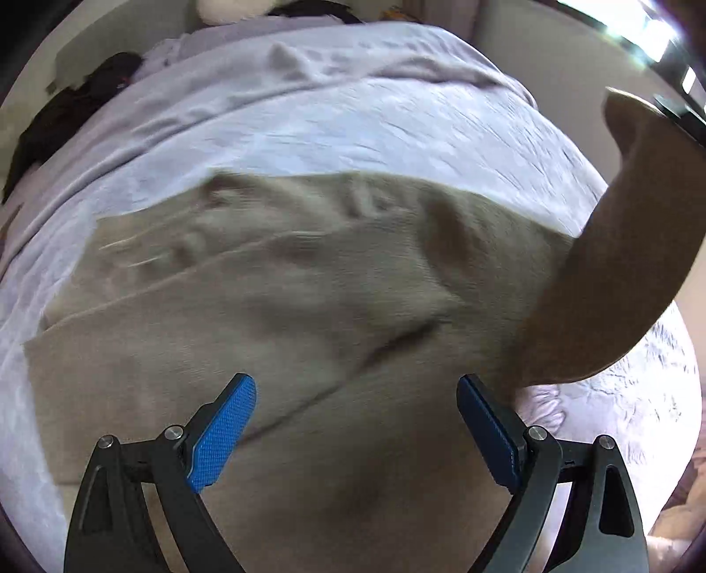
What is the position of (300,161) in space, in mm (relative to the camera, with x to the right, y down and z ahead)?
(-47, -121, 213)

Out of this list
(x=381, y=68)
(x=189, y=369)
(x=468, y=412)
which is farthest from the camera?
(x=381, y=68)

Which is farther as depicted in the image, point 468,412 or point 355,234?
point 355,234

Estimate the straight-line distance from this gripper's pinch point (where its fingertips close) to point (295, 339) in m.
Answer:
0.04

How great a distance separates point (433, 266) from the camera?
0.570 feet

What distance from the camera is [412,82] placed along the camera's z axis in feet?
0.96

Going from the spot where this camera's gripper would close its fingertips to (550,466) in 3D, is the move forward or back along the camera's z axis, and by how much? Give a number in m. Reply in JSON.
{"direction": "back", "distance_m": 0.081}

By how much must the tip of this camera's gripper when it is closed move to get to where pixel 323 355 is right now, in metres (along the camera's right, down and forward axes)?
(-0.017, -0.003, 0.020)

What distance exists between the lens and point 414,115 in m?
0.25

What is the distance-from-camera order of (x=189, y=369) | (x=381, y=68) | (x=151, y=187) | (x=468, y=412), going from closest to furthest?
(x=468, y=412)
(x=189, y=369)
(x=151, y=187)
(x=381, y=68)

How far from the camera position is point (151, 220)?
0.552ft

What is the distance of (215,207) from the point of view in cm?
17.4

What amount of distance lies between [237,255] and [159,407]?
4.37 inches

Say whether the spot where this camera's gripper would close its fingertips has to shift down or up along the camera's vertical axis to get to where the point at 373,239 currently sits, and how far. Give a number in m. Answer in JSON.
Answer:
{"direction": "up", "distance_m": 0.074}

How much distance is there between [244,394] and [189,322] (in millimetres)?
78

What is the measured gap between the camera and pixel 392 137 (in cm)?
23.5

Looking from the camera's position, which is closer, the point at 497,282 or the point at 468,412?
the point at 468,412

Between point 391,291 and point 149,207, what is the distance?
8.31 inches

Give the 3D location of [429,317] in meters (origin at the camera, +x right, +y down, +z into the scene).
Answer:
(0.045, 0.011, 0.160)

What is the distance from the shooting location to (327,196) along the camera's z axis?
0.19 m

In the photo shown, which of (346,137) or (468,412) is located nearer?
(468,412)

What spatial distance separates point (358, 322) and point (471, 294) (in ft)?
0.25

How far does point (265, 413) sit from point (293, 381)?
2.4 cm

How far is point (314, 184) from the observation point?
7.58 inches

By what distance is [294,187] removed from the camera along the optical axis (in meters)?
0.19

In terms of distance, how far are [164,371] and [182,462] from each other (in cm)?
10.4

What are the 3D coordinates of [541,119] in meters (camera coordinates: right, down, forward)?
(0.284, -0.274, 0.272)
